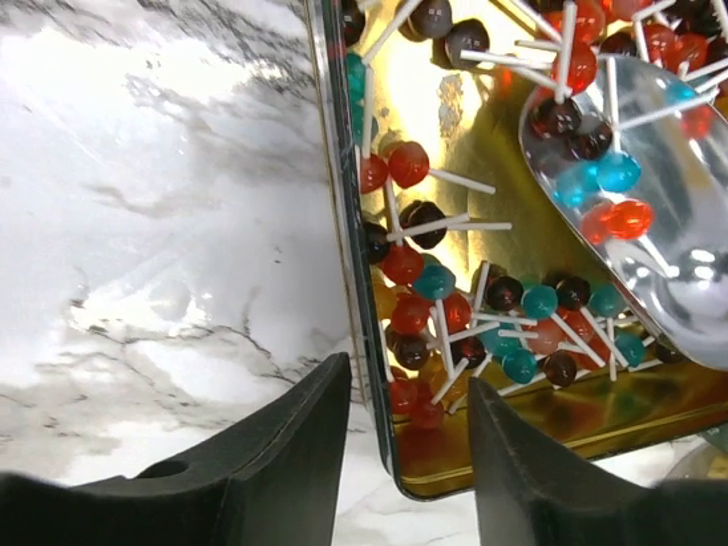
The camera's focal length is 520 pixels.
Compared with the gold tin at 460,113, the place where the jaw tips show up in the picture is lower.
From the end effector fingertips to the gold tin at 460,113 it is 4 in.
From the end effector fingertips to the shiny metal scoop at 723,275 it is 4 in.
